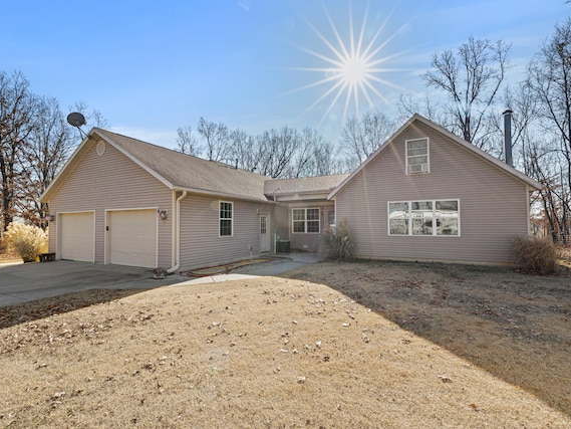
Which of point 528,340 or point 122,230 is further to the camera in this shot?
point 122,230

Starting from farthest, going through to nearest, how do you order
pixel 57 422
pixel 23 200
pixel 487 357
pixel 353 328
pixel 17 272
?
pixel 23 200 → pixel 17 272 → pixel 353 328 → pixel 487 357 → pixel 57 422

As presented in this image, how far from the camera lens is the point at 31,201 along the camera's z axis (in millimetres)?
20634

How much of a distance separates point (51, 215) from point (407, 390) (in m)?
15.9

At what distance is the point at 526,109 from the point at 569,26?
547 centimetres

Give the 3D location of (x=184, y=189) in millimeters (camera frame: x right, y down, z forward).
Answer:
(-3338, -825, 9559)

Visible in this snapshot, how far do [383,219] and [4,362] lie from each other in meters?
11.4

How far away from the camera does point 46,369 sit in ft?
10.8

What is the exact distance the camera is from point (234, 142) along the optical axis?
103ft

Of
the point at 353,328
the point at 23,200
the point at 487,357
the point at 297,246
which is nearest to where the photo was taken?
the point at 487,357

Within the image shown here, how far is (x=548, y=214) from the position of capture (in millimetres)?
20328

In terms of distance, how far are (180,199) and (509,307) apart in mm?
9219

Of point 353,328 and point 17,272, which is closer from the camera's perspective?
point 353,328

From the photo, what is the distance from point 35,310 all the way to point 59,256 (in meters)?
9.30

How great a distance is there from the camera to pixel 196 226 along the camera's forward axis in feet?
34.6

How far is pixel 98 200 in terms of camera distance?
11.8 meters

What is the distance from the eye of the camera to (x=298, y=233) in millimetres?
16039

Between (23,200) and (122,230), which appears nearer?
(122,230)

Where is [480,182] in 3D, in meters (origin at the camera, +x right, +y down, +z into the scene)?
(7.11, -1.17, 10.44)

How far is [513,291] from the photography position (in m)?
6.73

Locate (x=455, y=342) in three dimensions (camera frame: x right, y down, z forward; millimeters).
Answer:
(2286, 1718, 3858)

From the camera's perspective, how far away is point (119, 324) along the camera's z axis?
4737 mm

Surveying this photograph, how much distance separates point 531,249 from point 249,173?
1459 cm
